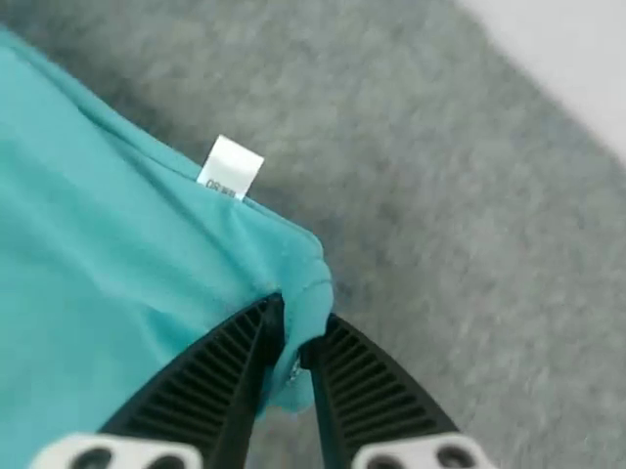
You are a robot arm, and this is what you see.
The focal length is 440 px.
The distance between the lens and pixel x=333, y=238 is 221 mm.
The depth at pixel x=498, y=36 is 279 mm.
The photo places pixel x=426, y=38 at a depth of 262 mm.
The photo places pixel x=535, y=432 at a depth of 263 mm.
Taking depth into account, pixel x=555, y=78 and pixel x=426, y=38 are 96 mm apart.
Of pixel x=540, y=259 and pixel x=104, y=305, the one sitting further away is pixel x=540, y=259.
